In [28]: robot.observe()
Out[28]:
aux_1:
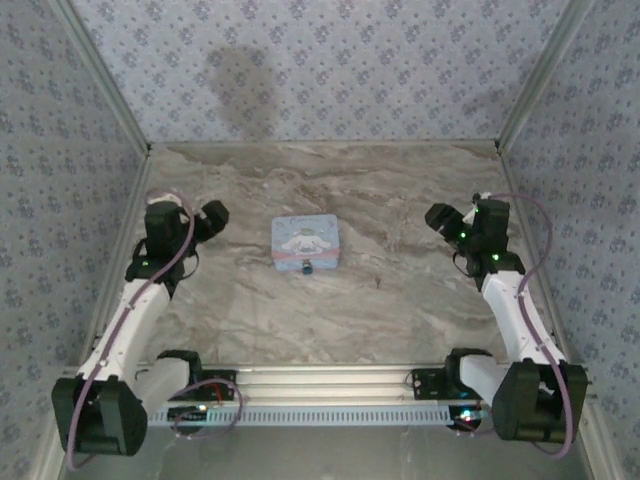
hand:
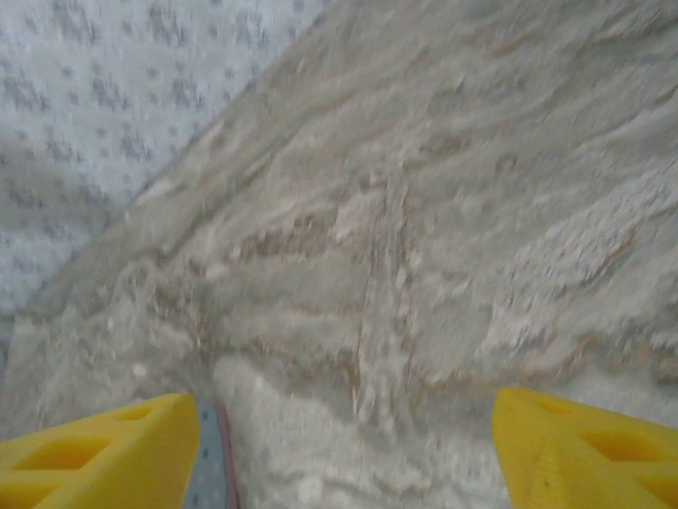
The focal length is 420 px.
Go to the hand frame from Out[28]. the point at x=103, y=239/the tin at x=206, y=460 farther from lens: The point at x=103, y=239
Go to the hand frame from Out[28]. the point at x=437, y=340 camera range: 26.1 centimetres
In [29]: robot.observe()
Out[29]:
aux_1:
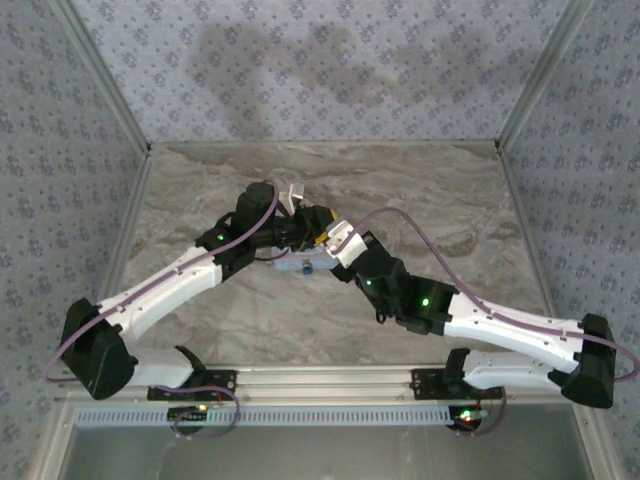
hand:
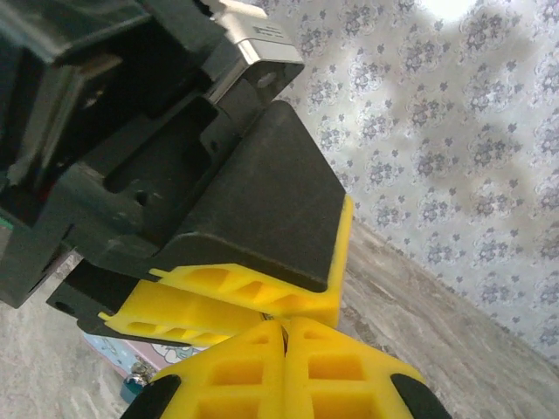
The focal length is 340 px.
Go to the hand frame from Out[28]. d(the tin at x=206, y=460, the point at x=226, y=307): 13.4 centimetres
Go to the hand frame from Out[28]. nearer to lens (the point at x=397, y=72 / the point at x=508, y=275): The point at x=508, y=275
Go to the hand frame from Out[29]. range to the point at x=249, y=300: 9.3 centimetres
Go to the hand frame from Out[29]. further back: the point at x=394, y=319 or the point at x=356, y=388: The point at x=394, y=319
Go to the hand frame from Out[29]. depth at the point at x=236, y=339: 8.0 centimetres
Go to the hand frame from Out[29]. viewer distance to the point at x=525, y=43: 42.0 centimetres
